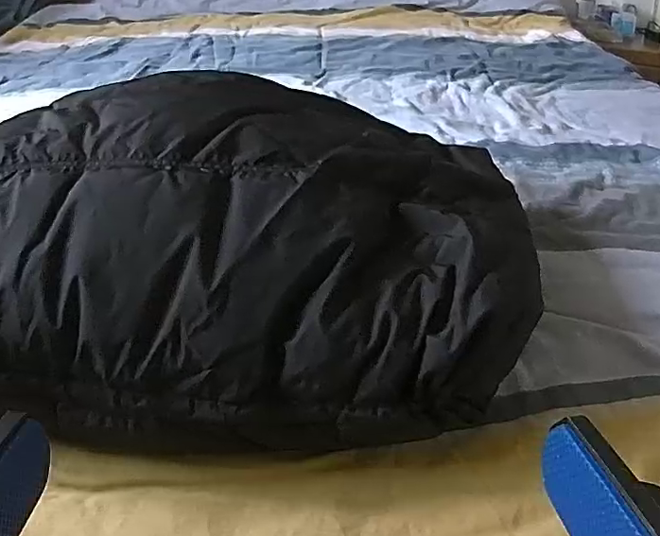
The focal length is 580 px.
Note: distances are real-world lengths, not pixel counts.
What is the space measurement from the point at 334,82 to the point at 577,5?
133.7cm

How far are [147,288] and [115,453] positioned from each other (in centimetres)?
12.6

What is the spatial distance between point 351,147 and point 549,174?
14.37 inches

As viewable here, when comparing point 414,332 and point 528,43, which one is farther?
point 528,43

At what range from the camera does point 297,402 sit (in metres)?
0.331

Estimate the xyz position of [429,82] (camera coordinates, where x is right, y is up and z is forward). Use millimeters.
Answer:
(176, 320, 970)

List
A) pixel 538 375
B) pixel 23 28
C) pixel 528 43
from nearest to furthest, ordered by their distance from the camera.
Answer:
1. pixel 538 375
2. pixel 528 43
3. pixel 23 28

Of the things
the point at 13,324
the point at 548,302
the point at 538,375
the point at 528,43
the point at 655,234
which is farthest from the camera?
the point at 528,43

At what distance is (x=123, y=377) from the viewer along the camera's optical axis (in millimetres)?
327

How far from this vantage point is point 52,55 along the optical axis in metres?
1.220

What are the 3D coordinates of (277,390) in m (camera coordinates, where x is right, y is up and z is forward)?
(-0.030, -0.070, 0.329)

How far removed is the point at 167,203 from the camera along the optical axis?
1.184ft

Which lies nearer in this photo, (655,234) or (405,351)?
(405,351)

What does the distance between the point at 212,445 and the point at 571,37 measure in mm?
1330

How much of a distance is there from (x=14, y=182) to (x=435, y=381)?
0.324 meters

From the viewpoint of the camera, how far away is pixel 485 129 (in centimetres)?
79.8

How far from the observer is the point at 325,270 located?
0.346m

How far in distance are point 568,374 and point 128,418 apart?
319 millimetres

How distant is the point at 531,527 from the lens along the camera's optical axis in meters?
0.323

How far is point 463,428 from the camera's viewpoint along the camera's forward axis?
0.364 meters

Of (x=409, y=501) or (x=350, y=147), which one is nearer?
(x=409, y=501)

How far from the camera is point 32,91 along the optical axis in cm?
101.1

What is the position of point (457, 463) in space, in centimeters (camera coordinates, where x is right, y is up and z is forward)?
(8.5, -12.9, 36.5)
